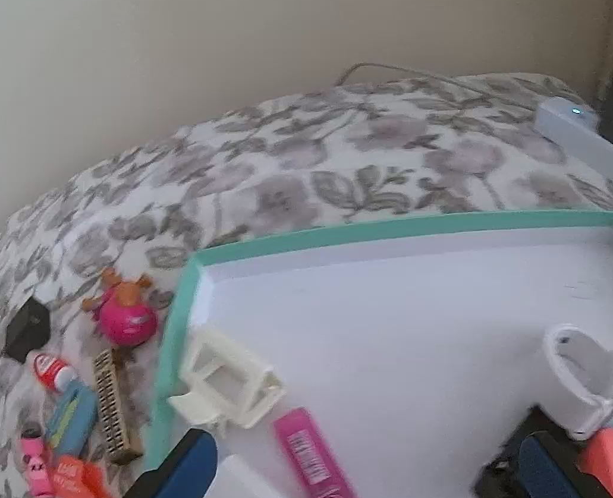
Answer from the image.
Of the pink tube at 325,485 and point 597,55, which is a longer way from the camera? Point 597,55.
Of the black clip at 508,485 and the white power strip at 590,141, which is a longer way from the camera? The white power strip.
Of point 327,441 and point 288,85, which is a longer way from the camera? Point 288,85.
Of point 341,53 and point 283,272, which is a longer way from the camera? Point 341,53.
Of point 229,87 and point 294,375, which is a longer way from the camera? Point 229,87.
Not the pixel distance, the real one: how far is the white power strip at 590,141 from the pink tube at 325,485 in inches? ~12.9 in.
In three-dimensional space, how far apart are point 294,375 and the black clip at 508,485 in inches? ~4.9 in.
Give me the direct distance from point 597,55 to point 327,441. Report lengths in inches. ~23.0 in.
